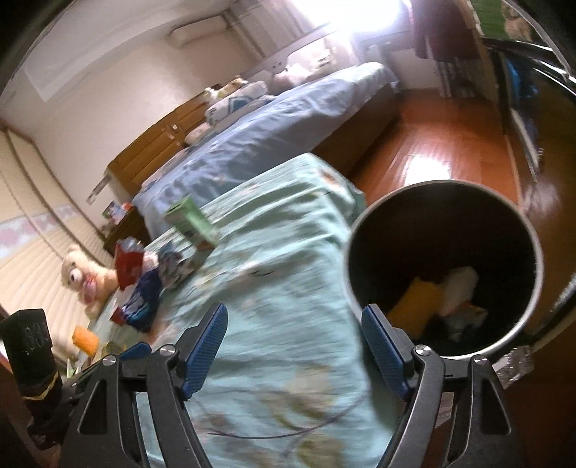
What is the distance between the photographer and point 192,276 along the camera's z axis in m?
0.30

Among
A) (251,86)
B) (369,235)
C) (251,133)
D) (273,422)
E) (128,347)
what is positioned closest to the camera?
(273,422)

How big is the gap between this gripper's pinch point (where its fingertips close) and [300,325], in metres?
0.04

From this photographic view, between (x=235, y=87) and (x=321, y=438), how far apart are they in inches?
82.23

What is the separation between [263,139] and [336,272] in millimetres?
648

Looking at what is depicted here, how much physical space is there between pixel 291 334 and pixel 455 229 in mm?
231

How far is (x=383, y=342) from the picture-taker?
0.08 meters

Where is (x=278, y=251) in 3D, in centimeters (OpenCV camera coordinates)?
(-1.6, 0.3, 23.8)

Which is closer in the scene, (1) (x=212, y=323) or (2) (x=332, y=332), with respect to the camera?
(1) (x=212, y=323)

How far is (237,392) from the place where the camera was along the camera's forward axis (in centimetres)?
14.6

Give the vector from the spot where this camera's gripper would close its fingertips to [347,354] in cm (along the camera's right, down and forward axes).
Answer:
(3.6, 3.7, 0.8)

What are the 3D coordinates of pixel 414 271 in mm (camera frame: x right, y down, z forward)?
(162, 32, 265)

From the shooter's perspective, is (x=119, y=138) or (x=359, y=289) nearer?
(x=359, y=289)

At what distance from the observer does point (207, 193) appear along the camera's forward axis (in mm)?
606

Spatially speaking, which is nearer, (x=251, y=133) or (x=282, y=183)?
(x=282, y=183)

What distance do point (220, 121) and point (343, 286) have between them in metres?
1.87

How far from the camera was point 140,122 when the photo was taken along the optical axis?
173.6 cm

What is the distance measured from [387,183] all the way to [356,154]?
24.7 centimetres

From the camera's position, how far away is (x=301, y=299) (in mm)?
183

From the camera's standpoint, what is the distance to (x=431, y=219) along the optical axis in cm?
23.6

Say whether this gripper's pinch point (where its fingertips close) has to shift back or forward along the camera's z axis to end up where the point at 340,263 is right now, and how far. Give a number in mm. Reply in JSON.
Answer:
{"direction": "forward", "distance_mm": 71}

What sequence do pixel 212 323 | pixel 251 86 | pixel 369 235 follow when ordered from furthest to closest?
pixel 251 86 → pixel 369 235 → pixel 212 323

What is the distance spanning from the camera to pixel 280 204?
289 mm

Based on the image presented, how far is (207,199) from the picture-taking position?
1.985 ft

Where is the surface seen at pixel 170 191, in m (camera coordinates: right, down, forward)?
(-0.385, -0.178, 0.611)

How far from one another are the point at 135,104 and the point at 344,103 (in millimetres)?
2314

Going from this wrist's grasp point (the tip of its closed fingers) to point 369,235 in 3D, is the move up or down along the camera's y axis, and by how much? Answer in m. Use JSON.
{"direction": "up", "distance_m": 0.050}
